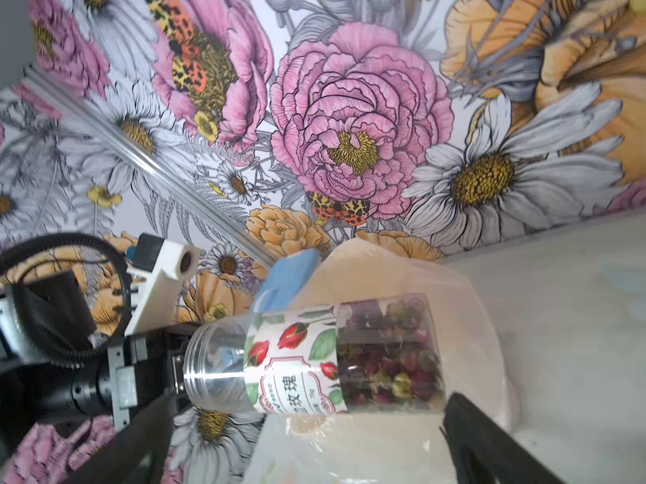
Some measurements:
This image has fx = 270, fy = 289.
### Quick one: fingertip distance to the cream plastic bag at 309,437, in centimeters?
The cream plastic bag at 309,437 is located 18.5 centimeters from the end effector's fingertips.

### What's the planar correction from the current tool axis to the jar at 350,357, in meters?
The sideways and vertical offset from the gripper's axis to the jar at 350,357 is 0.023 meters right and 0.025 meters down.

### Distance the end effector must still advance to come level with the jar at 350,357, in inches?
The remaining forward travel before the fingers are even with the jar at 350,357 is 1.8 inches.

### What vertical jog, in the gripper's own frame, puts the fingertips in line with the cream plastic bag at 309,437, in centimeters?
The gripper's vertical error to the cream plastic bag at 309,437, expressed in its own frame, is 16.2 centimeters down.

